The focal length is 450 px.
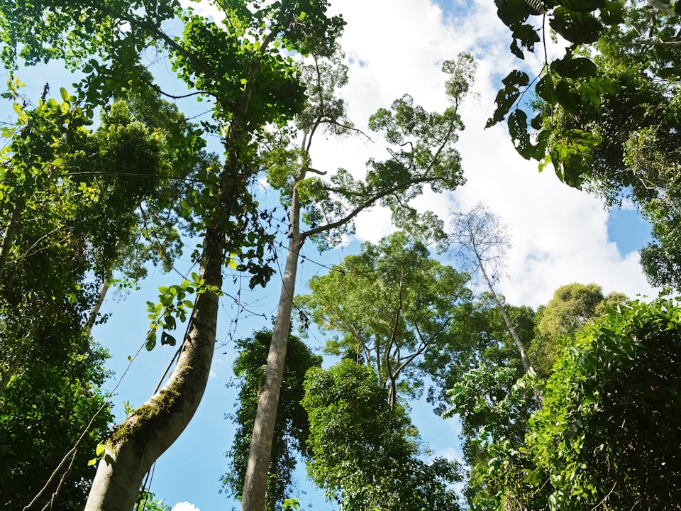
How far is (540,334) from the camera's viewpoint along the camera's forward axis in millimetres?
14785

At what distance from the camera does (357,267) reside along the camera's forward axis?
1358 cm

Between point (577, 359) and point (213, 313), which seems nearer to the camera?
point (213, 313)

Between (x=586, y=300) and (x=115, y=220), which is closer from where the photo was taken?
(x=115, y=220)

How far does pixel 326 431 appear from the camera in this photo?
7.96 metres

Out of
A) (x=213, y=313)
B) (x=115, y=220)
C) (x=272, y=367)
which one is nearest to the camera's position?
(x=213, y=313)

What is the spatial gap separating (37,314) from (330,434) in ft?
16.4

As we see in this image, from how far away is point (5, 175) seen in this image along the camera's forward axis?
225cm

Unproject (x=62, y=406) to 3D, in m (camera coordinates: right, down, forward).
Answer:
(-3.22, 1.74, 5.20)

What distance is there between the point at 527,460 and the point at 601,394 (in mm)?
1787

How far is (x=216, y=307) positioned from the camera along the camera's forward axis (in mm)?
1565

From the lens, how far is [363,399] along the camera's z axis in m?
8.44

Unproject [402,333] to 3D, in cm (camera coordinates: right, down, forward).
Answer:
(189, 237, 1385)

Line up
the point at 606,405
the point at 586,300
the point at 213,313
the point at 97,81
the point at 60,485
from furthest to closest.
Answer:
the point at 586,300
the point at 606,405
the point at 97,81
the point at 213,313
the point at 60,485

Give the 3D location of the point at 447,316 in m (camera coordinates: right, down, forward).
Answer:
(3.32, 1.88, 14.07)

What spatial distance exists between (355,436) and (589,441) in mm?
5098

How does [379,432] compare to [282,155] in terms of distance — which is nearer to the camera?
[282,155]

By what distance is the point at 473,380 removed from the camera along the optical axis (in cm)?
727

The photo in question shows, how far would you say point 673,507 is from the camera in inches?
123

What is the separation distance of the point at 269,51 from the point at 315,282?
454 inches

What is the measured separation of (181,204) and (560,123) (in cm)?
126

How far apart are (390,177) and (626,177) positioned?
4579 mm

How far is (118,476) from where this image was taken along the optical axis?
1088 mm
